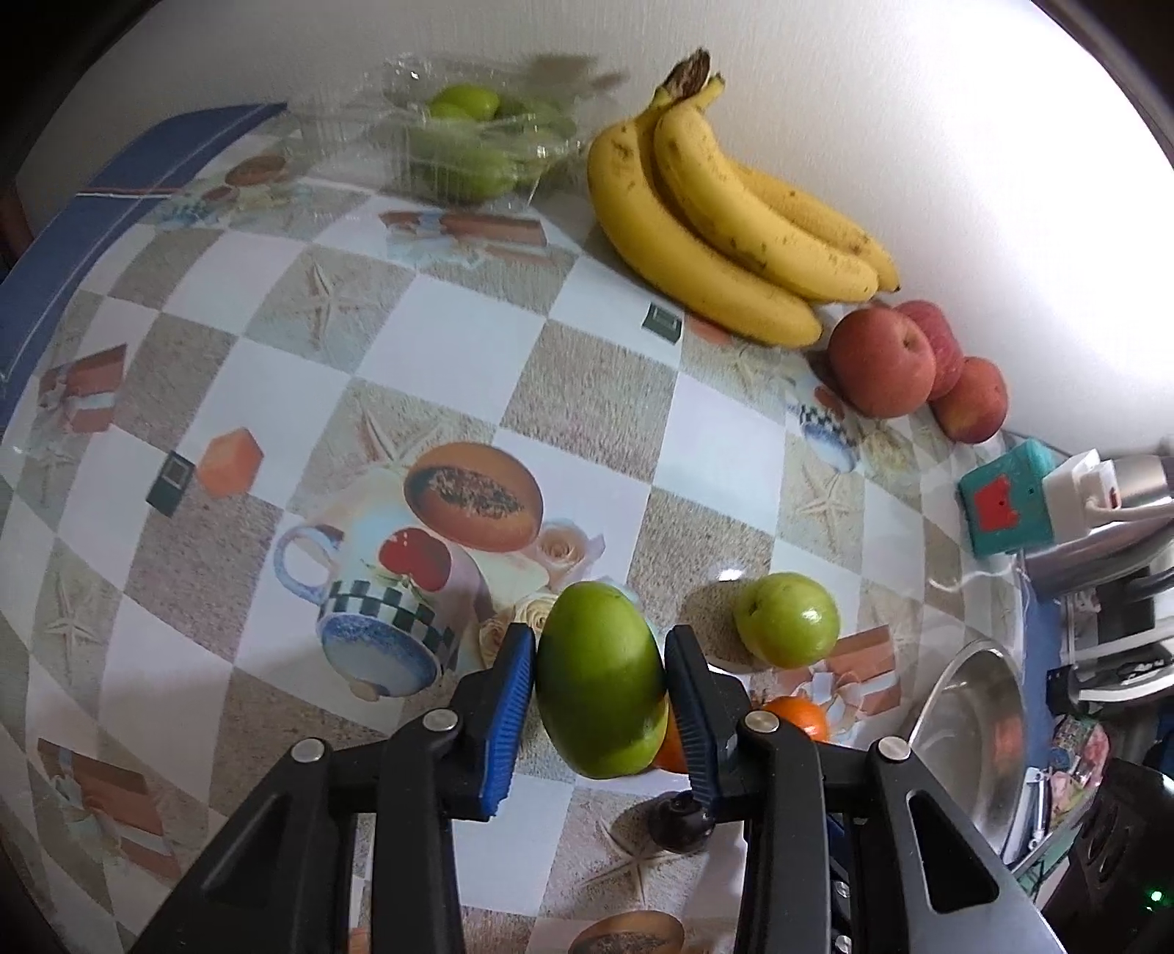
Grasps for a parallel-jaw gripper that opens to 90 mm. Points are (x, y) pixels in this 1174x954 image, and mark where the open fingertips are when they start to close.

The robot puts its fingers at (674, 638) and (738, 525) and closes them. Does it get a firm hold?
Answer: No

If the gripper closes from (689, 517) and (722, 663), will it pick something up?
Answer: No

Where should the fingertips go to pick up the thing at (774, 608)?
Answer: [[762, 555], [785, 690]]

